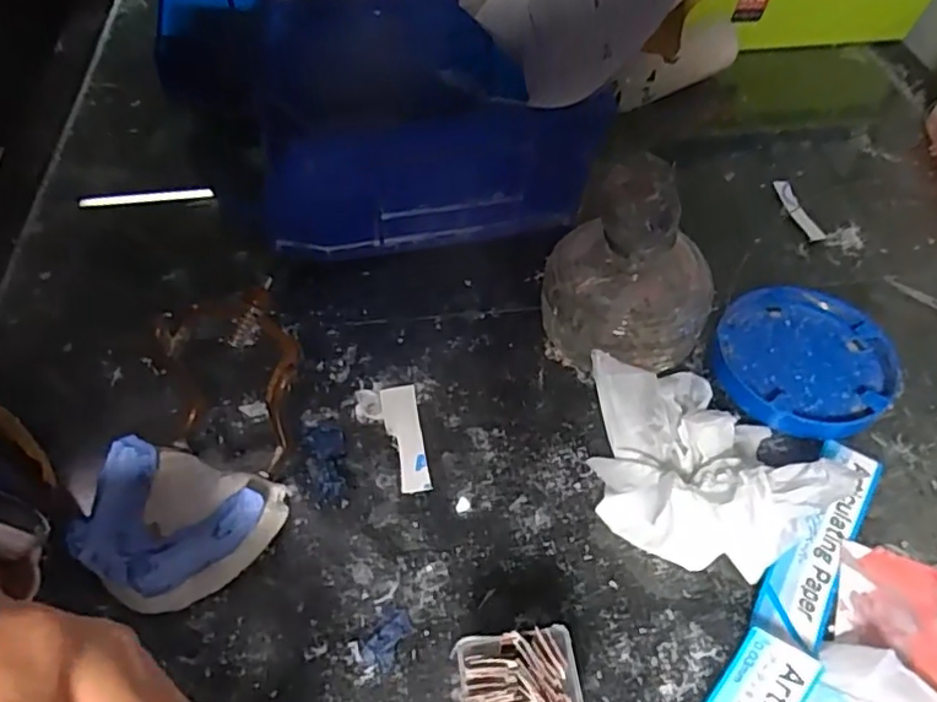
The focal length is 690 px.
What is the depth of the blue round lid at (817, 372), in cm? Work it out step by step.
Edge pixels: (709, 362), (899, 362)
Actual size ≈ 9.0 cm
Size in the image = 899 - 709 = 190 px
Distance from the camera = focal length × actual size / size in the image = 690 × 9.0 / 190 = 32.7 cm
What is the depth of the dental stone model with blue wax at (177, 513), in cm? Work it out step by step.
Edge pixels: (110, 445), (277, 534)
Actual size ≈ 7.4 cm
Size in the image = √((277 - 110)² + (534 - 445)²) = 189 px
Distance from the camera = focal length × actual size / size in the image = 690 × 7.4 / 189 = 27.0 cm
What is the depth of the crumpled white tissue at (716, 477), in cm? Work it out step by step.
Edge pixels: (593, 351), (834, 502)
Actual size ≈ 11.7 cm
Size in the image = √((834 - 593)² + (502 - 351)²) = 284 px
Distance from the camera = focal length × actual size / size in the image = 690 × 11.7 / 284 = 28.4 cm
